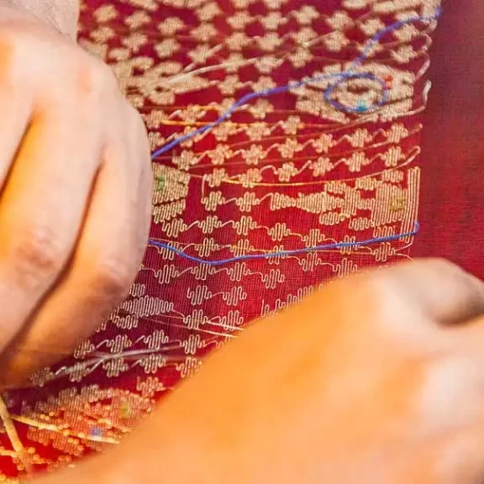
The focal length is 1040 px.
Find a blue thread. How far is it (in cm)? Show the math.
Position in the image: (318, 78)
Endpoints: (151, 155), (439, 15)
Apparent span = √((439 - 151)² + (155 - 15)²) = 320 px
Real span ≈ 12.5 cm
Depth = focal length × real span / apparent span = 1040 × 12.5 / 320 = 40.6 cm
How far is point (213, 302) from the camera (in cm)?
36.7
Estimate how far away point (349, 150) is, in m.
0.389
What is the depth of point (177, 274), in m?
0.373
